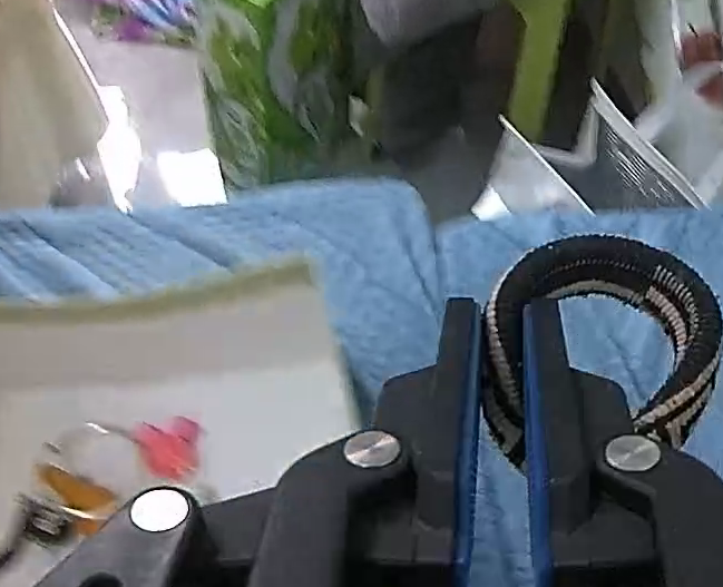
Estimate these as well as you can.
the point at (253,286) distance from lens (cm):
30.1
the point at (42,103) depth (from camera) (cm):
73.1
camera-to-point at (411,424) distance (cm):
9.6
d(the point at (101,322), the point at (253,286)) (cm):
7.7
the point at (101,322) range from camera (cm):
30.7
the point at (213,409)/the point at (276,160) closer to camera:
point at (213,409)
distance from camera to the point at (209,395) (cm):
37.8
